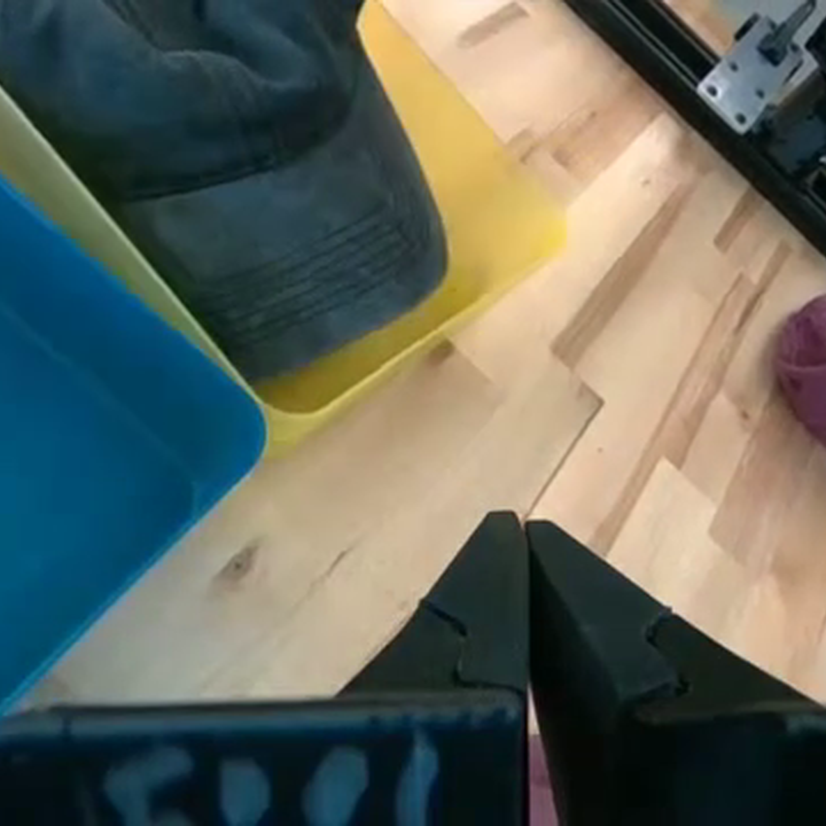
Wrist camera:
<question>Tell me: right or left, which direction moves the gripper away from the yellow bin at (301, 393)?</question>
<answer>right</answer>
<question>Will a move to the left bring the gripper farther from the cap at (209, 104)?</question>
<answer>No</answer>
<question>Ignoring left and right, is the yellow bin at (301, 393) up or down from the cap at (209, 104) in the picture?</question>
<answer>down</answer>
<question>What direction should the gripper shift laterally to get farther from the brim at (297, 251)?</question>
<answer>right</answer>
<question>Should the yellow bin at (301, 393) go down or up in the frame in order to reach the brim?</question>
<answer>up</answer>
